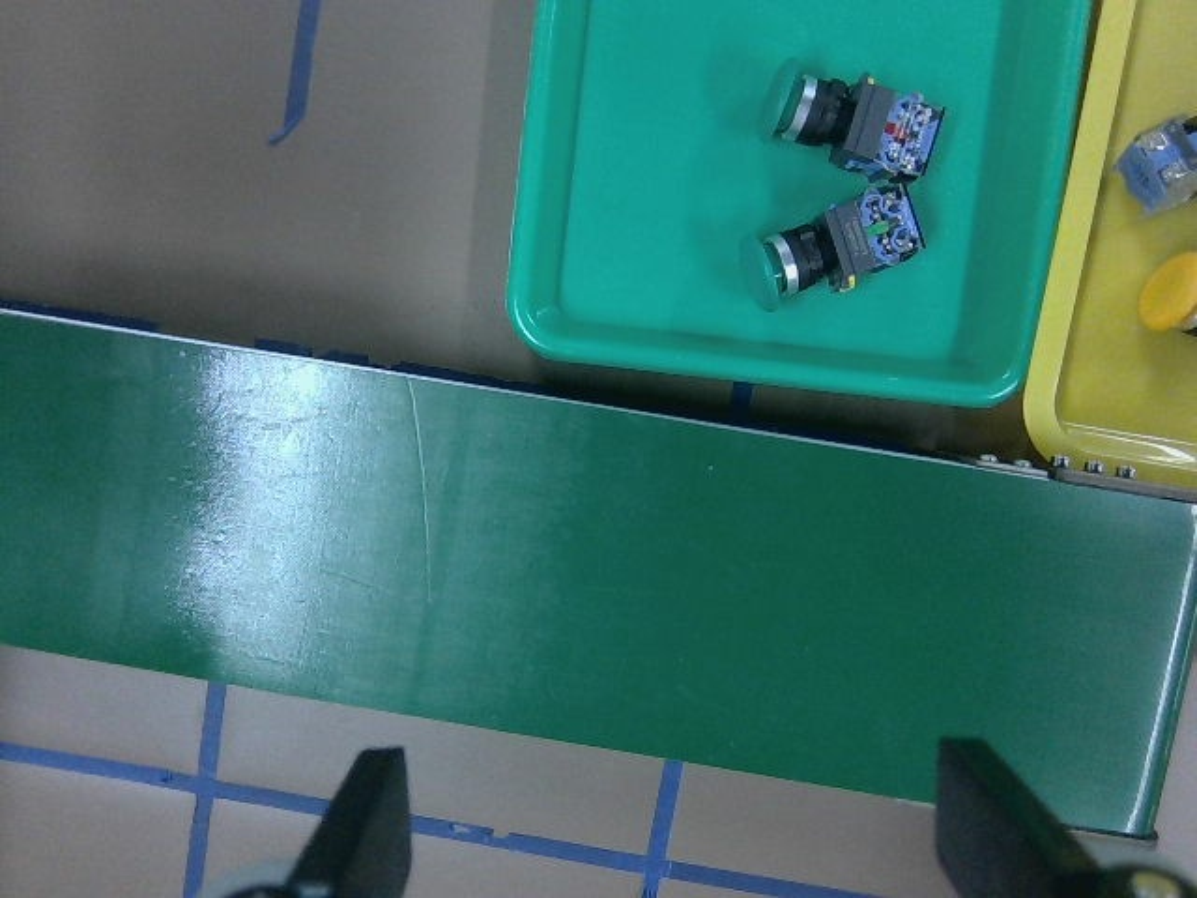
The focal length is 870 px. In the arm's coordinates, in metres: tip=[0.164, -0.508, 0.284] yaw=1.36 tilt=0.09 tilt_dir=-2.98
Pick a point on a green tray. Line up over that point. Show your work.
Green tray: at (636, 189)
Going straight down, the gripper lands at: (649, 567)
Error right in the picture ≈ -0.002 m
Error up in the picture ≈ 0.180 m
Picture right, in the arm's axes = (cos(yaw), sin(yaw)) = (cos(1.36), sin(1.36)) = (0.209, 0.978)
Picture up, in the arm's axes = (-sin(yaw), cos(yaw)) = (-0.978, 0.209)
Move = error right × picture right + error up × picture up = -0.002 × (0.209, 0.978) + 0.180 × (-0.978, 0.209) = (-0.176, 0.036) m
Target = tip + move = (0.164, -0.508) + (-0.176, 0.036) = (-0.012, -0.472) m
Distance to move = √((-0.176)² + 0.036²) = 0.180 m
Lined up to begin with (within 0.02 m)? 0.180 ≥ 0.02, so no
